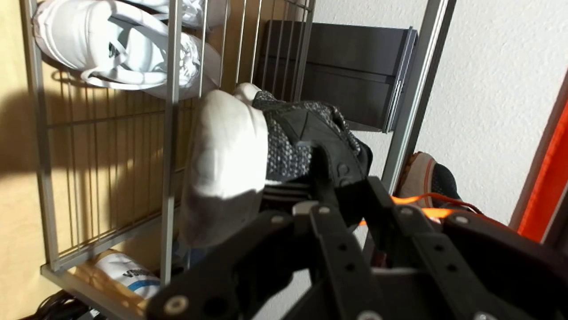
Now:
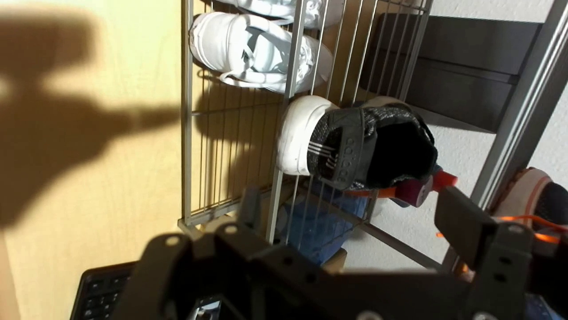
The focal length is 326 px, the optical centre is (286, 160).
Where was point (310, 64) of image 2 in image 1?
[198, 63]
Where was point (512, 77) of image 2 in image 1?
[388, 78]
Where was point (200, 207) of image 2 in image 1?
[73, 245]
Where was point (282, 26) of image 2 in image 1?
[161, 20]
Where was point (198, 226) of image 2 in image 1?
[72, 270]
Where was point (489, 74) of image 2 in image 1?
[369, 76]
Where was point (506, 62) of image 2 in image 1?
[382, 64]
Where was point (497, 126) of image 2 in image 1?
[382, 122]
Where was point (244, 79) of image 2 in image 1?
[115, 79]
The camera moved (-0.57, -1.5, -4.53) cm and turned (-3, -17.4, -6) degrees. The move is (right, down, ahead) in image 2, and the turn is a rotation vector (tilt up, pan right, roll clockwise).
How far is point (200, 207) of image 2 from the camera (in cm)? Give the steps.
Same point in image 1: (73, 245)
Lens distortion: small
Corrected for the turn = (73, 245) rotated by (3, 17.4, 6) degrees = (190, 202)
Parallax in x = 190 - 200 = -10 px
Pixels from centre = 190 - 286 = -96 px
Depth = (focal length * move right - pixels from centre * move ahead) / parallax = (326 * (-0.57) - (-96) * (-4.53)) / (-10) = (-185.82 - 434.88) / (-10) = -620.7 / (-10) = 62.1 cm
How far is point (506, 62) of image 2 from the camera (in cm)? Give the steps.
Same point in image 1: (382, 64)
Lens distortion: small
Corrected for the turn = (382, 64) rotated by (3, 17.4, 6) degrees = (520, 46)
Parallax in y = 46 - 62 = -16 px
Pixels from centre = 46 - 160 = -114 px
Depth = (focal length * move down - pixels from centre * move ahead) / parallax = (326 * (-1.5) - (-114) * (-4.53)) / (-16) = (-489 - 516.42) / (-16) = -1005.42 / (-16) = 62.8 cm
